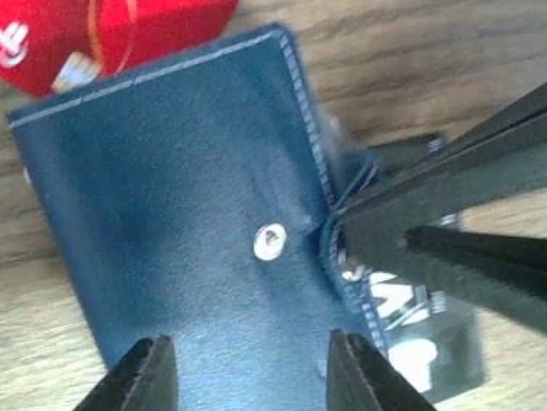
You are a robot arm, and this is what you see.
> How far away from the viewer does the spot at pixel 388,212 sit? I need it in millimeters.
139 millimeters
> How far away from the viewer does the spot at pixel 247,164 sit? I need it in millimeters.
140 millimeters
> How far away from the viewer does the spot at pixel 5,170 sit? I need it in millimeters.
140 millimeters
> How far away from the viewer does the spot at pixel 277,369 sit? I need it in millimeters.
148 millimeters
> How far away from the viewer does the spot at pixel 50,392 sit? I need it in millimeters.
149 millimeters
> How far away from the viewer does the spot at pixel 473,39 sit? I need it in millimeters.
185 millimeters
